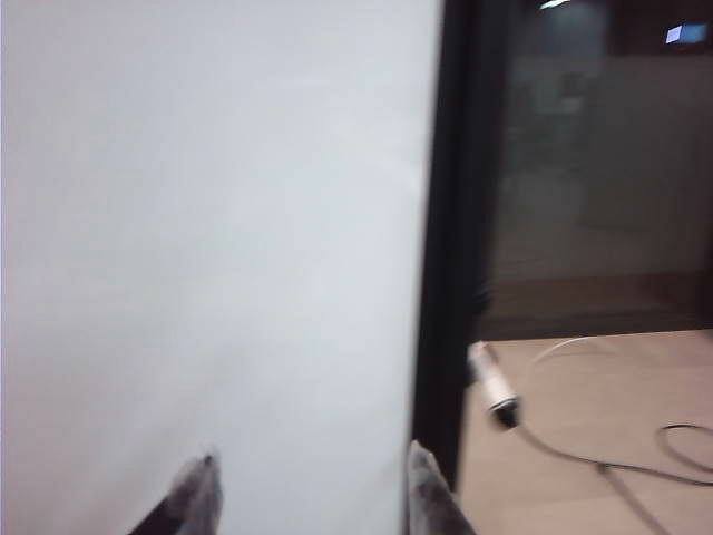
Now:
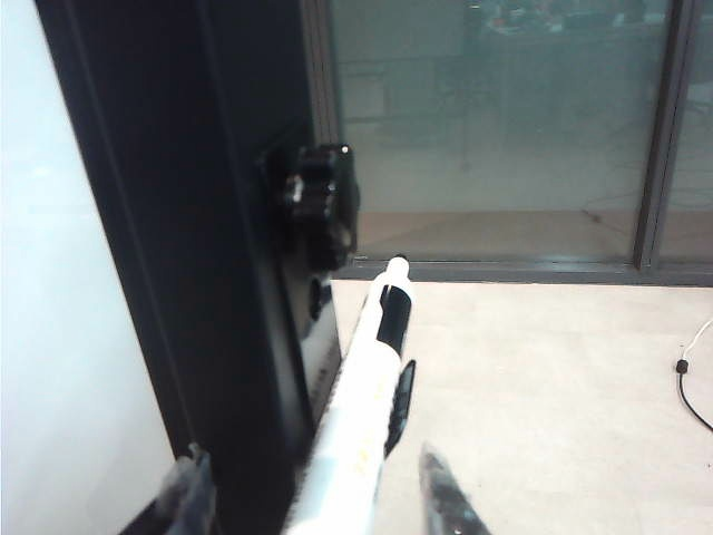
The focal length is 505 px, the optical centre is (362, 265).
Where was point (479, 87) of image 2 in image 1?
hidden
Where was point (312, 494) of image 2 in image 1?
[488, 374]
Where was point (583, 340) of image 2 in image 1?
hidden
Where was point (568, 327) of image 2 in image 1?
hidden
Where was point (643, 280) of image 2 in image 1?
[481, 334]
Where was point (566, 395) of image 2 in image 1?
hidden
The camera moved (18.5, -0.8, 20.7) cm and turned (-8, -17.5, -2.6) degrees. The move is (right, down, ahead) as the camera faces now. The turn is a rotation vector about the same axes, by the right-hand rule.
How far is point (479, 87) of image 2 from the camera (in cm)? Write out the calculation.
Match in image 1: hidden, so can't triangulate
Depth: about 169.0 cm
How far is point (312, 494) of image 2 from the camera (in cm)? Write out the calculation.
Match in image 1: (488, 374)
Lens distortion: small
Corrected for the turn = (488, 374) rotated by (8, 17.5, 2.6) degrees = (662, 321)
Parallax in x = 662 - 312 = 350 px
Pixels from centre = 662 - 362 = 300 px
Depth = (focal length * move right - pixels from centre * move ahead) / parallax = (505 * 18.5 - 300 * 20.7) / 350 = (9342.5 - 6210) / 350 = 3132.5 / 350 = 8.9 cm
